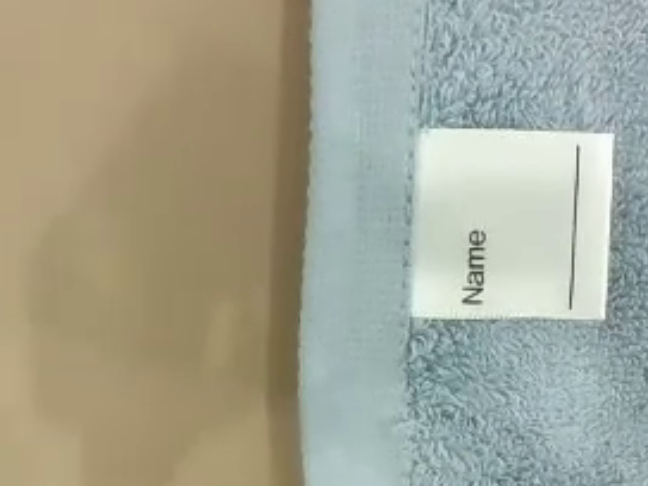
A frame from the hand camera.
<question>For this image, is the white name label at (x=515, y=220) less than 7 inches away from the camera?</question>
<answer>Yes.</answer>
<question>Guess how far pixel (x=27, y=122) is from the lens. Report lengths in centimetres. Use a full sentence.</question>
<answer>The depth of pixel (x=27, y=122) is 14 centimetres.</answer>
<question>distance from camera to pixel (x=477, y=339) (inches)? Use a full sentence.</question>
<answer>The camera sees pixel (x=477, y=339) at a depth of 6 inches.</answer>
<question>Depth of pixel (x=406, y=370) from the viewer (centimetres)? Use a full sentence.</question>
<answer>From where the picture was taken, pixel (x=406, y=370) is about 15 centimetres away.</answer>
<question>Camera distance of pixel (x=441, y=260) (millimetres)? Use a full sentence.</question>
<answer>From the lens, pixel (x=441, y=260) is about 142 millimetres away.</answer>
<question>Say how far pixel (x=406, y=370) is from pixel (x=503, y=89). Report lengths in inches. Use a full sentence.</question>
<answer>Pixel (x=406, y=370) and pixel (x=503, y=89) sit about 2 inches from each other.</answer>
